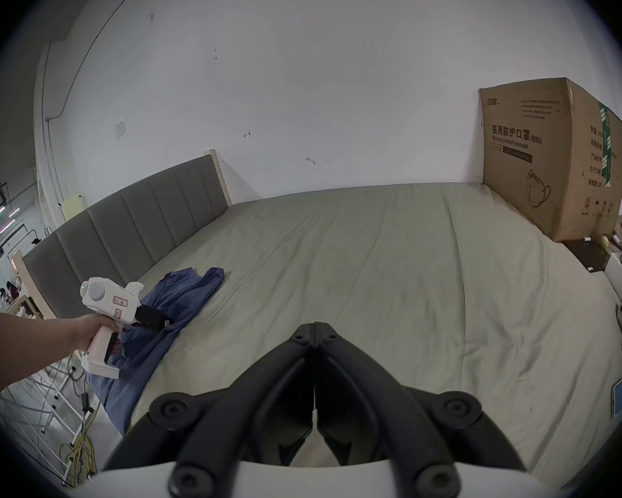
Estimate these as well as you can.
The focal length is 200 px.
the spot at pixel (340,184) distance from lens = 1037 millimetres
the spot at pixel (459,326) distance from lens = 264 millimetres
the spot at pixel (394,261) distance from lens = 444 millimetres
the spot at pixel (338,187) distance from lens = 1055 millimetres
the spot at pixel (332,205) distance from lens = 824 millimetres
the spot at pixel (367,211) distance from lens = 716 millimetres
